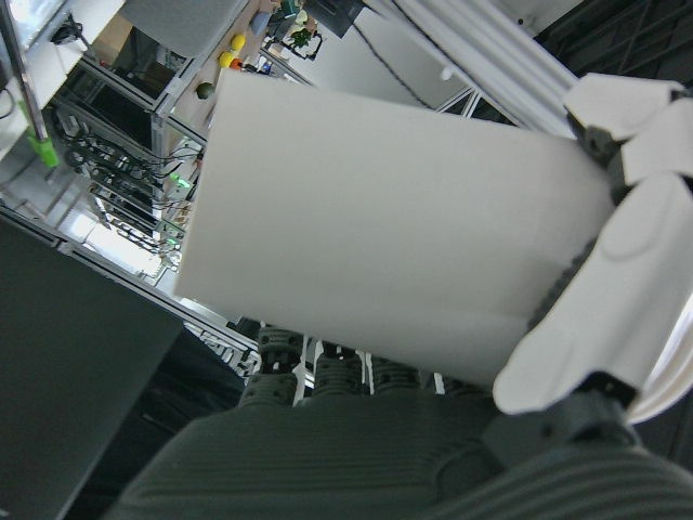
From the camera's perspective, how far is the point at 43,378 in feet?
1.502

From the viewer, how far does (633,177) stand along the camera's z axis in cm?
8.3

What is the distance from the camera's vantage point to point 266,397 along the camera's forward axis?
128mm

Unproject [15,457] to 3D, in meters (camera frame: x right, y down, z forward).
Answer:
(-0.293, 0.171, 0.440)

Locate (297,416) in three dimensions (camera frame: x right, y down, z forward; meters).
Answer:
(-0.009, 0.027, 0.088)

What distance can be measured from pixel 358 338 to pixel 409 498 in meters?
0.054

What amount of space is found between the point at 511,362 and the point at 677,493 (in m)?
0.026

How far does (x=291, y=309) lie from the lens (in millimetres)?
122

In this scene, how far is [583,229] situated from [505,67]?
398 mm

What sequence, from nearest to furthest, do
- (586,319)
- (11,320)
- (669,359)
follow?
(586,319), (669,359), (11,320)

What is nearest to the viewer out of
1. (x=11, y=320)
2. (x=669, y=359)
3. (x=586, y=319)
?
(x=586, y=319)

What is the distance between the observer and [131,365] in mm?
481

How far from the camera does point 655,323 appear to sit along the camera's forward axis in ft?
0.239

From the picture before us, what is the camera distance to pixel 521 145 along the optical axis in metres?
0.115

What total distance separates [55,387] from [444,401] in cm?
47.4

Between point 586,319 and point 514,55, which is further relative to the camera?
point 514,55

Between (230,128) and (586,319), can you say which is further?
(230,128)

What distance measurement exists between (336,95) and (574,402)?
0.277ft

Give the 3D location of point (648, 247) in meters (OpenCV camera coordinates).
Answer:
(0.044, -0.002, 0.074)

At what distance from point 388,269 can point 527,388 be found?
0.145 ft

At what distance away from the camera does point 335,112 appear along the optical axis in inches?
4.60

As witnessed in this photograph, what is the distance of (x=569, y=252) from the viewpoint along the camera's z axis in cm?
10.9

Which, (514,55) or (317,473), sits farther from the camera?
(514,55)
